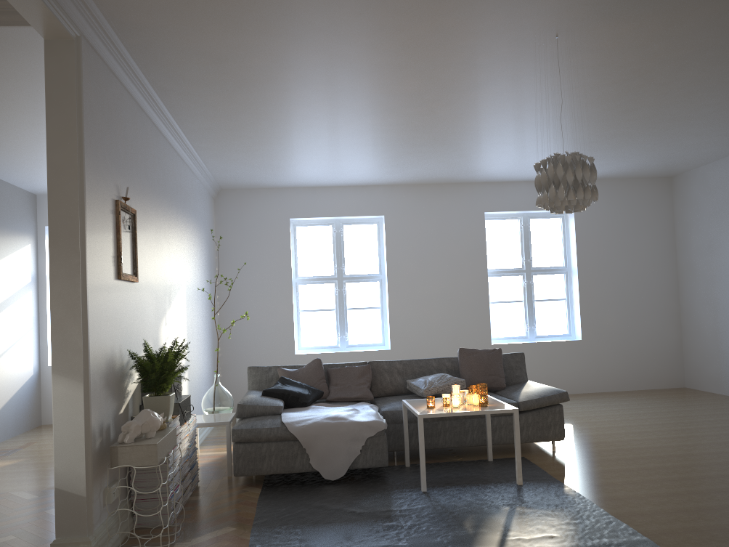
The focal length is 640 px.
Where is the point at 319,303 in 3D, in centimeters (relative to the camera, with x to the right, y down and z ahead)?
(-58, 39, 835)

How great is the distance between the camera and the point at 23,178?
22.8 feet

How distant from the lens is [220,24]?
138 inches

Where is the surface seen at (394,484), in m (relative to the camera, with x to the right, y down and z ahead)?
(0.21, 1.44, 4.39)

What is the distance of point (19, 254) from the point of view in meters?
7.32

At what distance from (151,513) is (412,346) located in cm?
485

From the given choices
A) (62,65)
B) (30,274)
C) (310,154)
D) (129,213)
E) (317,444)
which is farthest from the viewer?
(30,274)

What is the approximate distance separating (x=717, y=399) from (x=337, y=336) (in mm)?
4534

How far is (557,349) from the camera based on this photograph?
8.34 metres

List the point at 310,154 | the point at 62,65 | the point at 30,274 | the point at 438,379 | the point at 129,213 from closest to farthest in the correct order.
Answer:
the point at 62,65 < the point at 129,213 < the point at 438,379 < the point at 310,154 < the point at 30,274

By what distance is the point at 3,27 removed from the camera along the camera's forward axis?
3178 mm

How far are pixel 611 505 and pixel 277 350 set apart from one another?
16.3 feet

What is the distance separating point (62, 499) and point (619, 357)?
7.17 meters

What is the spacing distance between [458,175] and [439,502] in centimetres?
475

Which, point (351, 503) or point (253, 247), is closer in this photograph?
point (351, 503)

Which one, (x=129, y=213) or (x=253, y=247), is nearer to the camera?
(x=129, y=213)

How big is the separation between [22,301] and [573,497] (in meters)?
6.29

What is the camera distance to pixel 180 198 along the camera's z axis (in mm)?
5816

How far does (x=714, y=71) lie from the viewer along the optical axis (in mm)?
4615

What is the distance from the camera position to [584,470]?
4.55 meters

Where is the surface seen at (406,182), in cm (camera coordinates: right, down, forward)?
(54, -115, 815)

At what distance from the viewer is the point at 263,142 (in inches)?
234

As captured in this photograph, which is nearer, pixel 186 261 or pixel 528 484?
pixel 528 484
